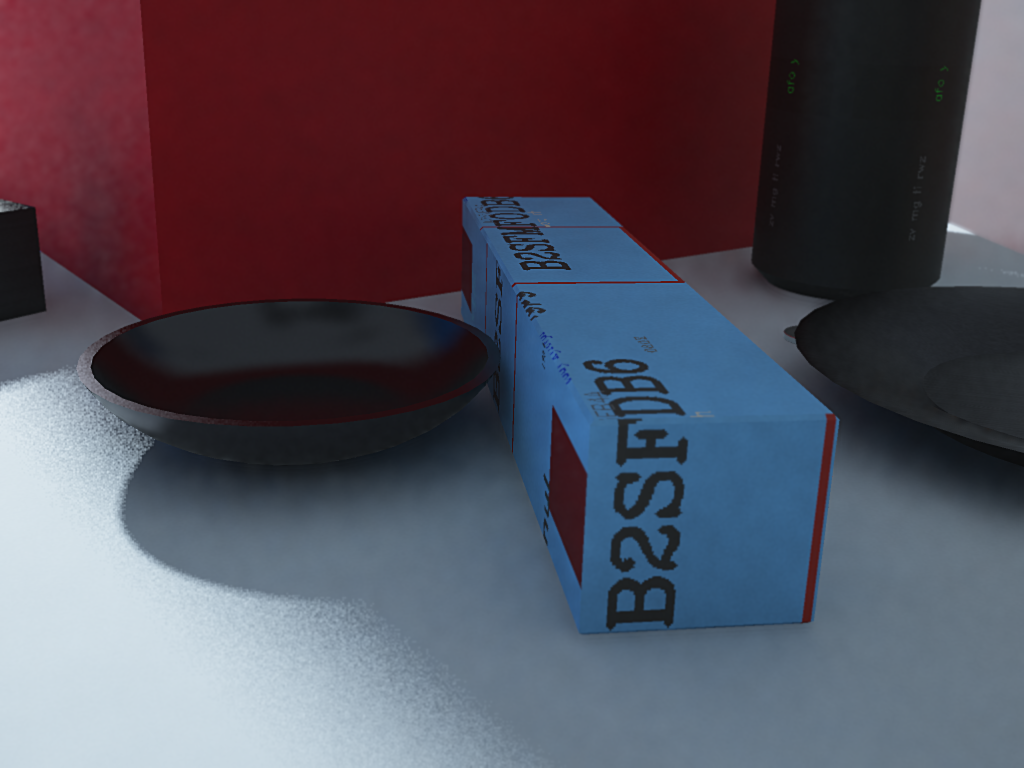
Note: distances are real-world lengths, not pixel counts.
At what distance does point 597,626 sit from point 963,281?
1.004ft

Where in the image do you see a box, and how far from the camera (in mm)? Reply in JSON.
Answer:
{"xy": [645, 426], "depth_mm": 187}

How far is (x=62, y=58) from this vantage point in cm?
38.8

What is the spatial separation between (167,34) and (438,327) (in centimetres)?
11.5

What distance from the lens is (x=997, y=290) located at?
373mm

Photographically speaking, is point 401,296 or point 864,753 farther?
point 401,296

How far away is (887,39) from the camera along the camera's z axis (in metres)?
0.38

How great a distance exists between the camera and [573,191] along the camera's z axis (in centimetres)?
43.1

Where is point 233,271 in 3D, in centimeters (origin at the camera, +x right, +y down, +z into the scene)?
(-8.5, -3.4, 36.0)

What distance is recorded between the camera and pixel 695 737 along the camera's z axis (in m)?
0.17

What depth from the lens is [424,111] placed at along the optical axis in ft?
1.26

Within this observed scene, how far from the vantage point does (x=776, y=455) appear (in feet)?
0.63

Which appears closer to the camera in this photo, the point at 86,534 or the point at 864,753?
the point at 864,753

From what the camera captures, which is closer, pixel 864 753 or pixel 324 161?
pixel 864 753

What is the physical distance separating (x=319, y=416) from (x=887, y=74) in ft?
0.73

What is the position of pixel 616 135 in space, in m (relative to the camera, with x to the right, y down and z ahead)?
(0.039, -0.092, 0.435)

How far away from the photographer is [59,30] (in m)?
0.39

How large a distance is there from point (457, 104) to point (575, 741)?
0.27 meters
